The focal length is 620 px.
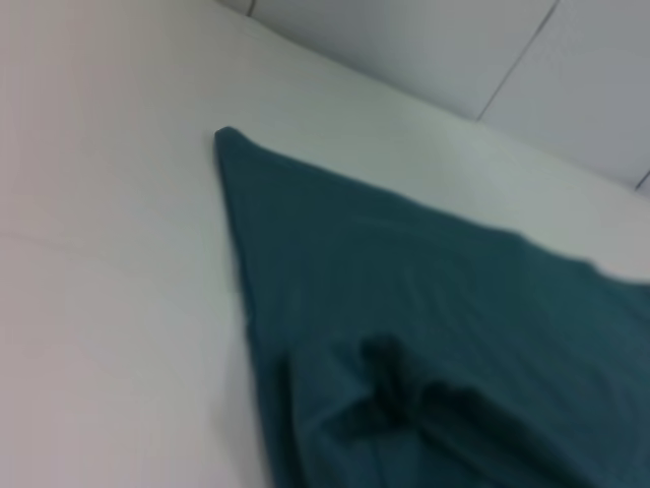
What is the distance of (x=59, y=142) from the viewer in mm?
380

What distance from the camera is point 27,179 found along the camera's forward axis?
0.338 metres

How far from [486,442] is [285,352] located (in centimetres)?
12.1

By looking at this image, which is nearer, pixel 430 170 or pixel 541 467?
pixel 541 467

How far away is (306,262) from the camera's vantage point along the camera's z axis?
40.1cm

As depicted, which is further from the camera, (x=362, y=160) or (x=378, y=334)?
(x=362, y=160)

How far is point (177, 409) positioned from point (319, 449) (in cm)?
6.3

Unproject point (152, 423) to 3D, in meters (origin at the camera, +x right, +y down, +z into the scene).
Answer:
(-0.067, 0.071, 0.253)

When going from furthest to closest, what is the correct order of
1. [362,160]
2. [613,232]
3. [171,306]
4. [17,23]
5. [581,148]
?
[581,148]
[613,232]
[362,160]
[17,23]
[171,306]

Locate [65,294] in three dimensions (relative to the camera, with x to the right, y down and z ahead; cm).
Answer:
(-11.6, 2.1, 28.7)

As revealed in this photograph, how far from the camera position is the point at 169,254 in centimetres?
34.5

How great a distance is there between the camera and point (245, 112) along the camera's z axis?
21.78 inches

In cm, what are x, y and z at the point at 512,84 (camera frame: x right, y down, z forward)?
(28.9, -24.4, 92.8)

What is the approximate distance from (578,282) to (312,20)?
0.465m

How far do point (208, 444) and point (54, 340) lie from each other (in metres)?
0.079

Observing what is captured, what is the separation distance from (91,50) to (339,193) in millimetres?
230

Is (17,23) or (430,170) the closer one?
(17,23)

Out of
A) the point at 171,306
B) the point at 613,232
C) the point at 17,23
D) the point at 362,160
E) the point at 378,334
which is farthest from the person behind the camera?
the point at 613,232

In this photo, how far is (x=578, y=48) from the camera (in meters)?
0.914

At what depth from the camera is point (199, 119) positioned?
499 mm

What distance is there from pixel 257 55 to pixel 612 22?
54.4 centimetres

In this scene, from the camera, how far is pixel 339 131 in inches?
24.68

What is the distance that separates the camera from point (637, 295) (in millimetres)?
644
